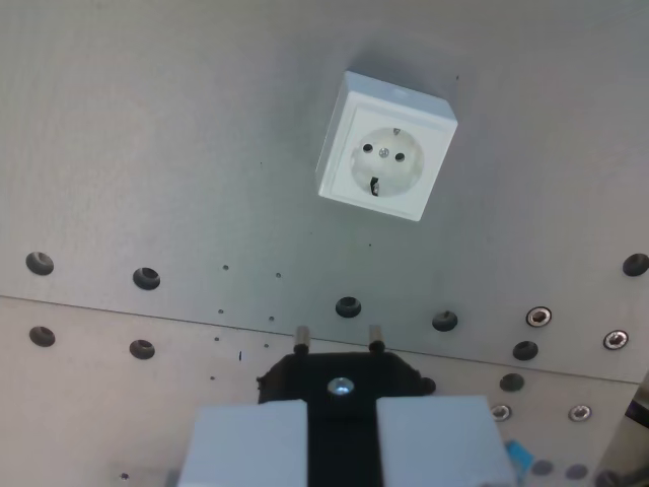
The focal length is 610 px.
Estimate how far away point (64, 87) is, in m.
0.363
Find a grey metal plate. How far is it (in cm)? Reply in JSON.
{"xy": [163, 122], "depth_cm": 37.2}
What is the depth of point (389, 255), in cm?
41.3
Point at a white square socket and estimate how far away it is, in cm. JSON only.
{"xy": [390, 132], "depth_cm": 33.1}
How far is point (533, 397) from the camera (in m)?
0.469
